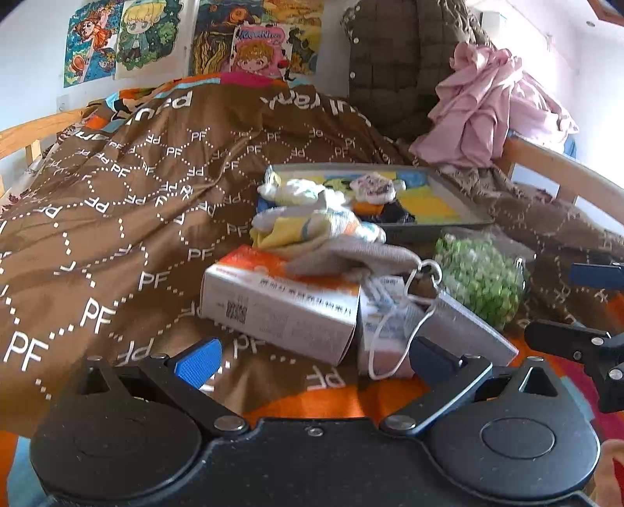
- i need the depth for the shallow tray @ (460, 195)
Measure in centimeters.
- The camera is 49.4 cm from the shallow tray @ (460, 195).
- Say which is more distant from the camera: the bed @ (117, 195) or the spot at pixel (122, 112).
- The spot at pixel (122, 112) is more distant.
- Work out whether the spot at pixel (147, 162) or the spot at pixel (255, 358) is the more distant one.
- Farther: the spot at pixel (147, 162)
- In this photo, does the spot at pixel (366, 332) lie less than 30 cm from the point the shot was taken from?
- Yes
- How far away from the viewer does the spot at pixel (210, 100) sit in centimeters?
- 60.4 cm or so.
- What's the range from the camera to the spot at pixel (277, 58) in centimeters?
- 94.8 cm.
- How far into the scene is the spot at pixel (193, 257), counting from the camera in centimeters?
- That's 32.2 cm.
- how far is it the spot at pixel (255, 358) to the shallow tray @ (460, 195)
Measure in centimeters.
- Estimated: 47.5 cm.
